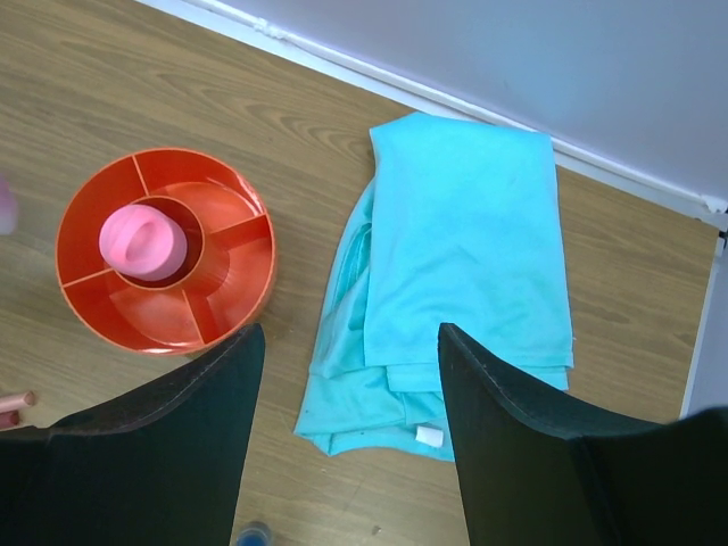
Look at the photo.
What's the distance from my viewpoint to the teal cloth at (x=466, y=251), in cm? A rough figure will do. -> 41 cm
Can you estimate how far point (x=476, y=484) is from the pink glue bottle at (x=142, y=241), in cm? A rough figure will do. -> 23 cm
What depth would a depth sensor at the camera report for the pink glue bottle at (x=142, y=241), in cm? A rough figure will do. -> 26 cm
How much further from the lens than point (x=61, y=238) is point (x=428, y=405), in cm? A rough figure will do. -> 9 cm
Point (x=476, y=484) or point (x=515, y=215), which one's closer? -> Point (x=476, y=484)
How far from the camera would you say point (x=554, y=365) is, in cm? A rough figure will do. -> 40 cm
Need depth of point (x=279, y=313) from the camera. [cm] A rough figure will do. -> 41 cm
